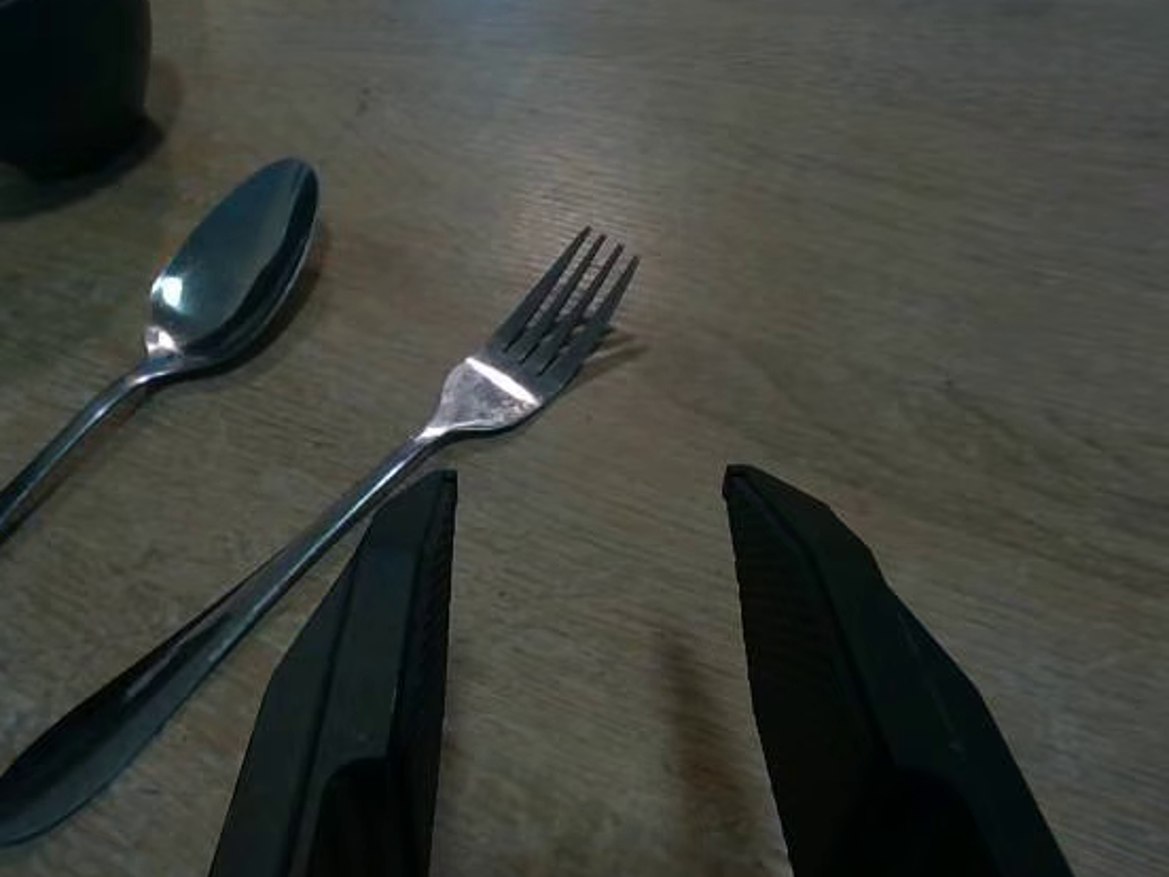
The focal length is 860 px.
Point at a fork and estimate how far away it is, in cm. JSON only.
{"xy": [530, 359], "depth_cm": 20.2}
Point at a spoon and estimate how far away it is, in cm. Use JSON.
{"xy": [234, 270], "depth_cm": 21.9}
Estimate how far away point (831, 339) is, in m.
0.191
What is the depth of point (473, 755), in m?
0.153
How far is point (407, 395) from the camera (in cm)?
20.3
